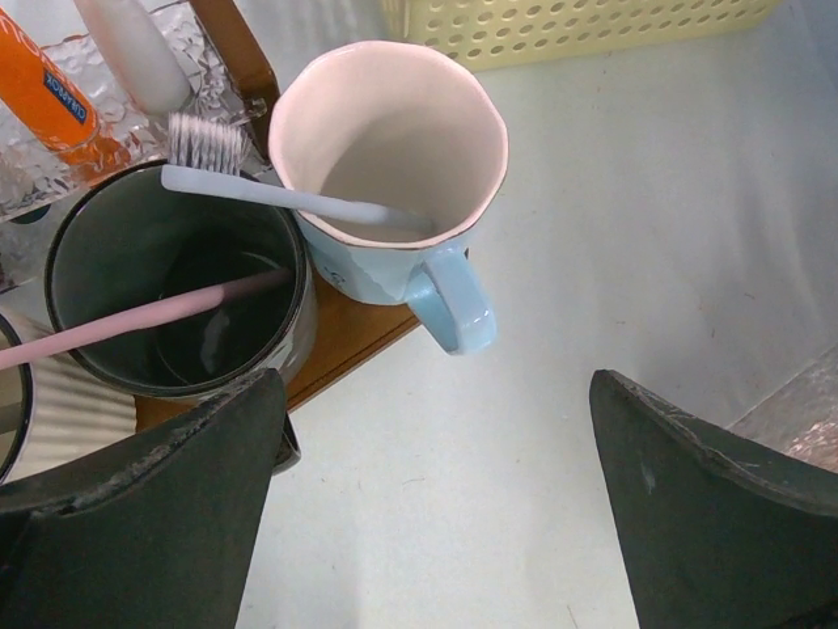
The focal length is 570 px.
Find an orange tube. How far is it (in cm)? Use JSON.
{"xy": [46, 101], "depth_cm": 23.1}
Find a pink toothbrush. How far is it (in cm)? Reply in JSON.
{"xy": [173, 308], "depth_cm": 21.7}
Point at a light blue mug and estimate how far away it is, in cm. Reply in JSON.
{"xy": [389, 130], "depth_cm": 24.1}
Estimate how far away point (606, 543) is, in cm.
30.8
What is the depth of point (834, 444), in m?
0.288
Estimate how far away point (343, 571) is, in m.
0.288
